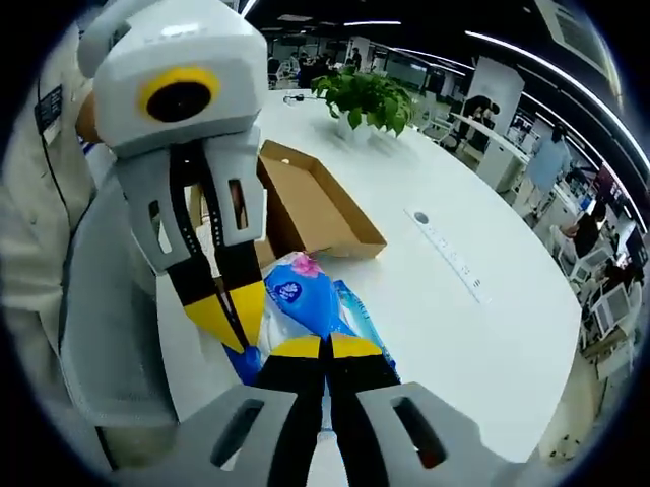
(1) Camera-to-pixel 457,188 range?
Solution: approx. 25.4 inches
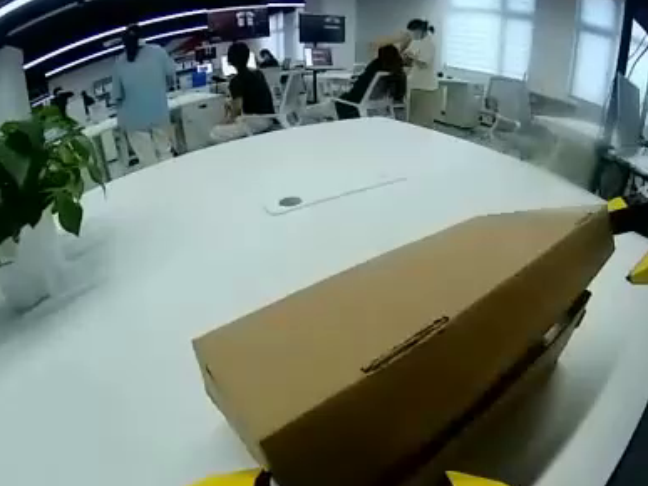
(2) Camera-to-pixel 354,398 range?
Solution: approx. 4.1 inches
